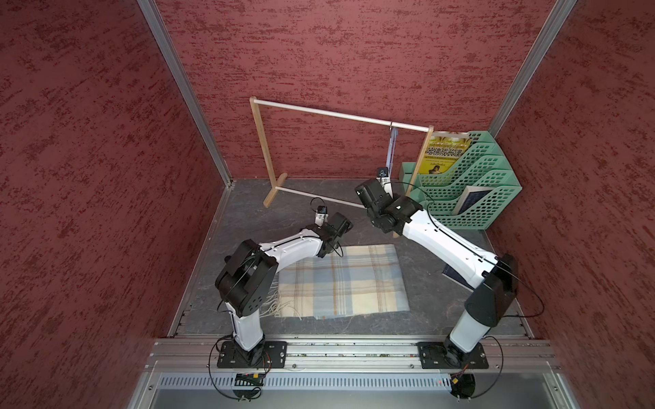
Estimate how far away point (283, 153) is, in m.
1.149
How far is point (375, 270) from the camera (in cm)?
91.5
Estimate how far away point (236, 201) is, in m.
1.159
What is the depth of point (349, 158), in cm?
117.0
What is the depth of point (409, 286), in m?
0.897
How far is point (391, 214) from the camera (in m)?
0.563
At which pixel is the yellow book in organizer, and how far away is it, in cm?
(435, 161), 111.3 cm
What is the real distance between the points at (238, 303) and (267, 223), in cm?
61.5
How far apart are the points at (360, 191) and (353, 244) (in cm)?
42.4
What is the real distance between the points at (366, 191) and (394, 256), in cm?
44.1
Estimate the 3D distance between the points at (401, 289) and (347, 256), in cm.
22.7
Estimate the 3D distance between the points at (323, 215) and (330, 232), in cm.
12.3
